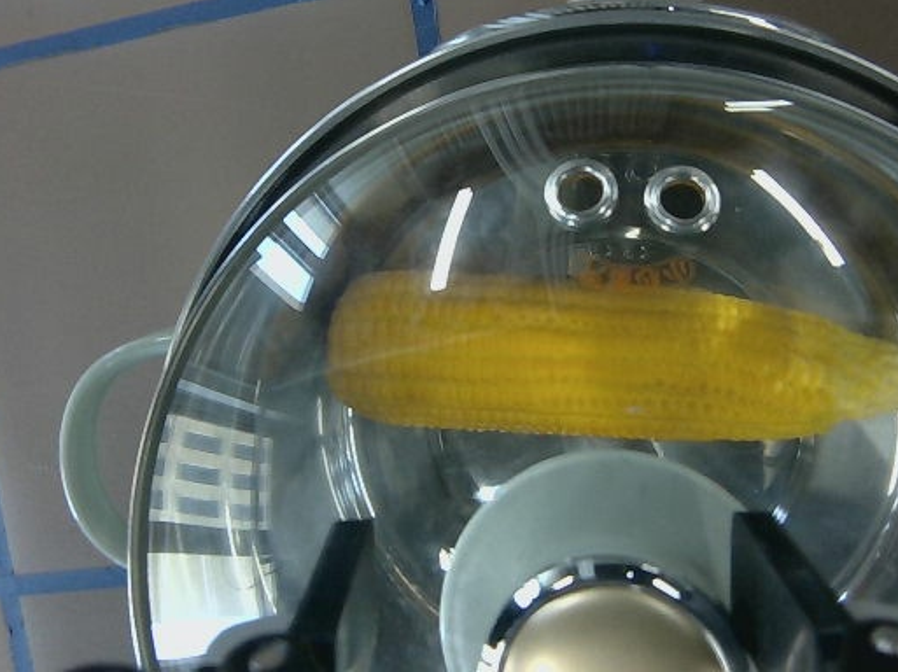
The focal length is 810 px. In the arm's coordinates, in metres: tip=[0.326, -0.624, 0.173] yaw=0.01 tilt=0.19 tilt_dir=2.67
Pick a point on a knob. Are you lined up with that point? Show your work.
Knob: at (606, 636)
Where the gripper would land: (548, 550)
Error right in the picture ≈ 0.012 m
Error up in the picture ≈ -0.006 m
Picture right, in the arm's axes = (cos(yaw), sin(yaw)) = (cos(0.01), sin(0.01)) = (1.000, 0.010)
Picture up, in the arm's axes = (-sin(yaw), cos(yaw)) = (-0.010, 1.000)
Move = error right × picture right + error up × picture up = 0.012 × (1.000, 0.010) + (-0.006) × (-0.010, 1.000) = (0.012, -0.006) m
Target = tip + move = (0.326, -0.624) + (0.012, -0.006) = (0.338, -0.630) m
Length of the move = √(0.012² + (-0.006)²) = 0.013 m
Lined up (within 0.02 m)? 0.013 < 0.02, so yes
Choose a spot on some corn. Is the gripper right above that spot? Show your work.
Corn: at (625, 357)
Where the gripper would land: (548, 550)
Error right in the picture ≈ 0.015 m
Error up in the picture ≈ 0.028 m
Picture right, in the arm's axes = (cos(yaw), sin(yaw)) = (cos(0.01), sin(0.01)) = (1.000, 0.010)
Picture up, in the arm's axes = (-sin(yaw), cos(yaw)) = (-0.010, 1.000)
Move = error right × picture right + error up × picture up = 0.015 × (1.000, 0.010) + 0.028 × (-0.010, 1.000) = (0.015, 0.028) m
Target = tip + move = (0.326, -0.624) + (0.015, 0.028) = (0.341, -0.596) m
Length of the move = √(0.015² + 0.028²) = 0.032 m
Lined up (within 0.02 m)? 0.032 ≥ 0.02, so no
